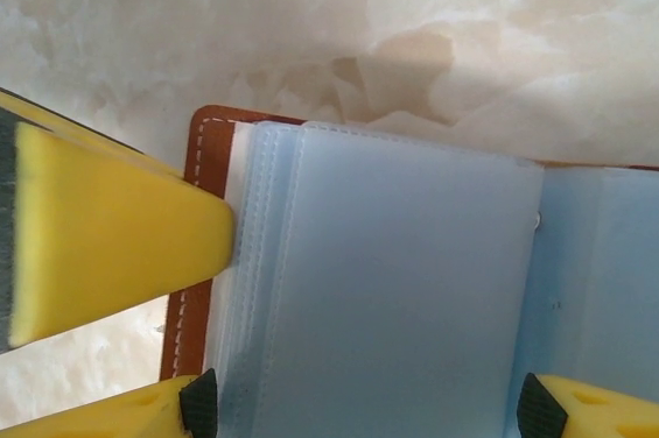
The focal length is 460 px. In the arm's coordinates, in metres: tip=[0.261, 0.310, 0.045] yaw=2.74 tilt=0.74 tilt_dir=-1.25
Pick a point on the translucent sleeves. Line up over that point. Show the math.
Translucent sleeves: pixel (387, 290)
Where the gripper would land: (369, 396)
Offset right in the picture ≈ 0.004 m
Offset up in the picture ≈ 0.022 m
Picture right, in the arm's axes = (cos(yaw), sin(yaw)) = (cos(2.74), sin(2.74)) = (-0.920, 0.391)
Picture up, in the arm's axes = (-sin(yaw), cos(yaw)) = (-0.391, -0.920)
Move = offset right · picture right + offset up · picture up = 0.004 · (-0.920, 0.391) + 0.022 · (-0.391, -0.920) = (-0.012, -0.019) m
Target = tip + move = (0.261, 0.310) + (-0.012, -0.019) = (0.249, 0.291) m
Length of the move = √((-0.012)² + (-0.019)²) = 0.022 m
Lined up before the move (within 0.02 m)? 0.022 ≥ 0.02, so no
